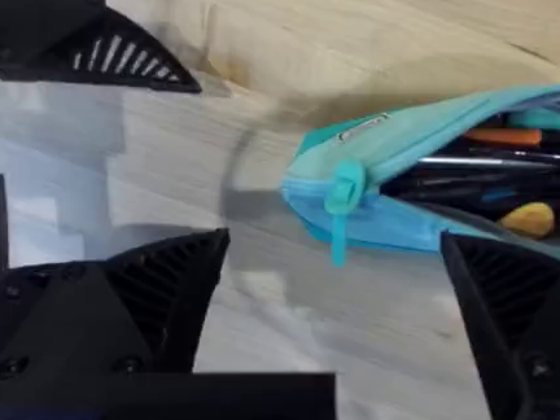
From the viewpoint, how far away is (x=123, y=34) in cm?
24.9

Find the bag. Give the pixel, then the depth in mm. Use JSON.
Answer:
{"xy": [494, 167], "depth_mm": 289}

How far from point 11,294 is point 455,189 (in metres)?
0.25

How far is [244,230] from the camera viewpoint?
13.73 inches

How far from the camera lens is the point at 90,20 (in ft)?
0.76

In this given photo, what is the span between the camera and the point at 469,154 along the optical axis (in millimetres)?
287

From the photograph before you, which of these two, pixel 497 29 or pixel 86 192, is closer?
pixel 497 29

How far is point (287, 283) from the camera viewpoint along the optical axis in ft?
1.15

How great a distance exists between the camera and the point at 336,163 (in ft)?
0.85

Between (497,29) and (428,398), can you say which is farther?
(428,398)

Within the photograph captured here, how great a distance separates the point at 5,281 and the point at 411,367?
26.8 centimetres

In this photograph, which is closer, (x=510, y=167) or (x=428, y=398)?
(x=510, y=167)

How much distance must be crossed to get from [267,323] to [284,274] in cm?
4.0

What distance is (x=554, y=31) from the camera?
30.6cm

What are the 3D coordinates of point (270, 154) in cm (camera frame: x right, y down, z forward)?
(-0.6, -3.9, 33.9)

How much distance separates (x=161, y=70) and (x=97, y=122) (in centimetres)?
10.5

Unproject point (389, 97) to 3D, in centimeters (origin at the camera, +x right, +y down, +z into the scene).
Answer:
(7.7, -7.9, 32.4)

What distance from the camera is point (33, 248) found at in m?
0.37
